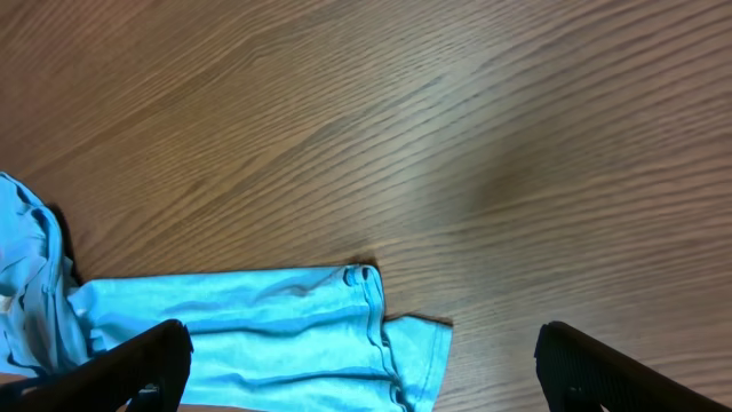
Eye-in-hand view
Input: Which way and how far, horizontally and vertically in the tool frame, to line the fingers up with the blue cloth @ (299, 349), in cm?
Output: left by 7 cm, then down by 23 cm
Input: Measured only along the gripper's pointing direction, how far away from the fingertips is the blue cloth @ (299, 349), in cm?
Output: 22 cm
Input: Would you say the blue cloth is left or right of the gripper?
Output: left
